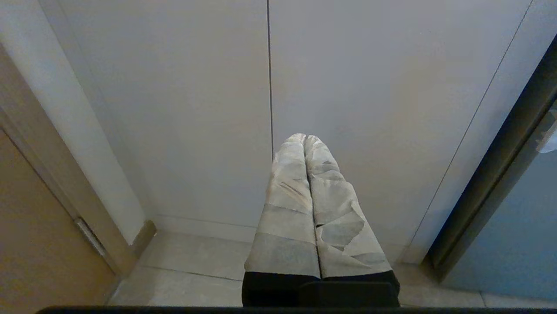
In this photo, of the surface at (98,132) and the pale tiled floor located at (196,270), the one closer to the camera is the surface at (98,132).
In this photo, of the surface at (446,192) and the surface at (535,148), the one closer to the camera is the surface at (535,148).
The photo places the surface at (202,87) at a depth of 75.1 centimetres.
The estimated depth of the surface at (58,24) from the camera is 68.6 centimetres.
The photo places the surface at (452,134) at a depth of 75.0 centimetres.
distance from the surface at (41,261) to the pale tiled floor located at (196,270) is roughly 48.8 centimetres
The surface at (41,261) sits 70.7 centimetres from the camera.
